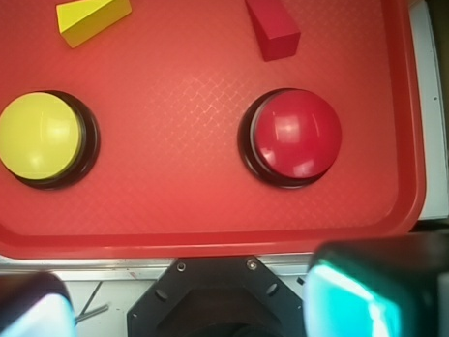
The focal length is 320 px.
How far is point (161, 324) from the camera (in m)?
0.25
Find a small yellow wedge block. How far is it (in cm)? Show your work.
Pixel: (95, 17)
Edges: (58, 27), (131, 12)
Size in the image = √((131 - 58)² + (27 - 12)²) = 75 px
Actual size ≈ 6.6 cm
Depth = focal length · actual size / size in the image = 320 · 6.6 / 75 = 28.2 cm
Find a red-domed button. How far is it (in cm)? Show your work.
Pixel: (295, 135)
Edges: (261, 102), (328, 169)
Size in the image = √((328 - 261)² + (169 - 102)²) = 95 px
Actual size ≈ 7.6 cm
Depth = focal length · actual size / size in the image = 320 · 7.6 / 95 = 25.6 cm
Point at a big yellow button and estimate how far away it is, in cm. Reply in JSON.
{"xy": [39, 137], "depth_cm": 25.1}
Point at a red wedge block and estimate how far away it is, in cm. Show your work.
Pixel: (273, 25)
Edges: (255, 31), (293, 18)
Size in the image = √((293 - 255)² + (31 - 18)²) = 40 px
Actual size ≈ 3.3 cm
Depth = focal length · actual size / size in the image = 320 · 3.3 / 40 = 26.4 cm
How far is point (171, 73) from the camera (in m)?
0.29
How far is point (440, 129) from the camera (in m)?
0.29
